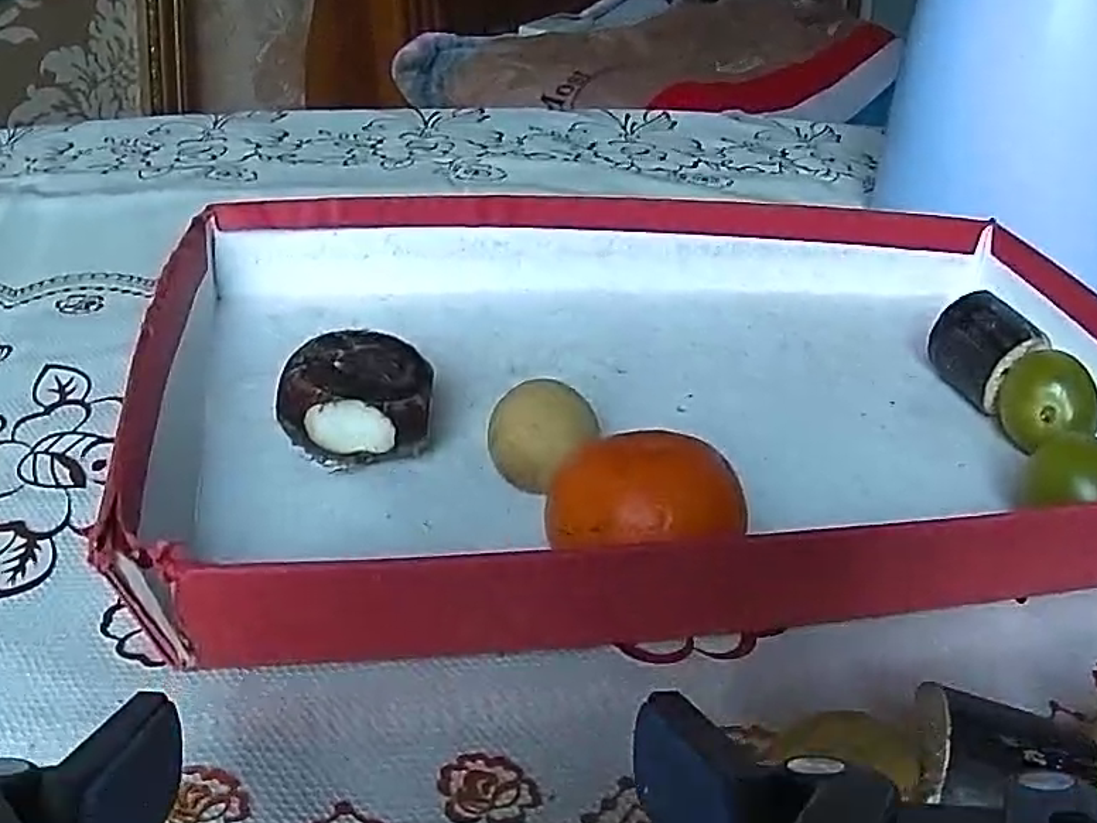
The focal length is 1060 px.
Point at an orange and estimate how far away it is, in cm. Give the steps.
Pixel: (635, 484)
Edge pixels: (547, 494), (737, 478)
Size in the image = sqrt((737 - 547)^2 + (494 - 478)^2) = 191 px
Real size ≈ 4.1 cm
Distance from the camera = focal length * real size / size in the image = 1060 * 4.1 / 191 = 22.8 cm
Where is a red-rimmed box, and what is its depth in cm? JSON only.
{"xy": [769, 331], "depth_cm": 35.4}
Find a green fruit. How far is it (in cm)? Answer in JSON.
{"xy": [1043, 395], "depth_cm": 27.8}
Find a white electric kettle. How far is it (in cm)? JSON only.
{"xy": [1043, 115], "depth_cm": 37.9}
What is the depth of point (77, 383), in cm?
31.5
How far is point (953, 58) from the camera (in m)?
0.40
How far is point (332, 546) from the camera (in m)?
0.25
